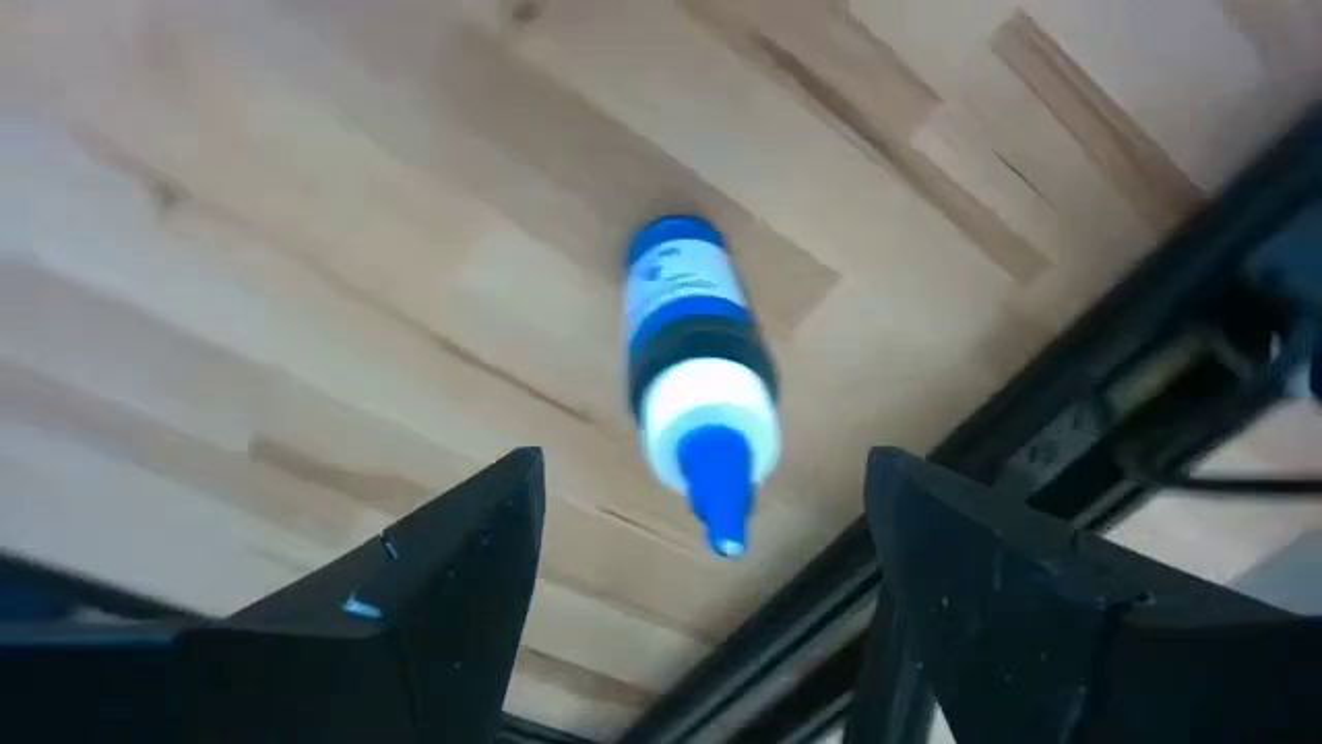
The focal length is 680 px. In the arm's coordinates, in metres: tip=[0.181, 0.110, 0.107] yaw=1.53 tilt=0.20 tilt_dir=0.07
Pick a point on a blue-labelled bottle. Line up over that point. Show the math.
Blue-labelled bottle: pixel (699, 360)
Going straight down, the gripper lands at: (706, 371)
Gap right in the image ≈ -0.001 m
Gap up in the image ≈ 0.001 m
Image right, in the arm's axes = (cos(yaw), sin(yaw)) = (cos(1.53), sin(1.53)) = (0.041, 0.999)
Image up, in the arm's axes = (-sin(yaw), cos(yaw)) = (-0.999, 0.041)
Move = gap right · image right + gap up · image up = -0.001 · (0.041, 0.999) + 0.001 · (-0.999, 0.041) = (-0.001, -0.001) m
New position = tip + move = (0.181, 0.110) + (-0.001, -0.001) = (0.180, 0.109) m
Length of the move = √((-0.001)² + (-0.001)²) = 0.001 m
Already lined up (within 0.02 m)? 0.001 < 0.02, so yes
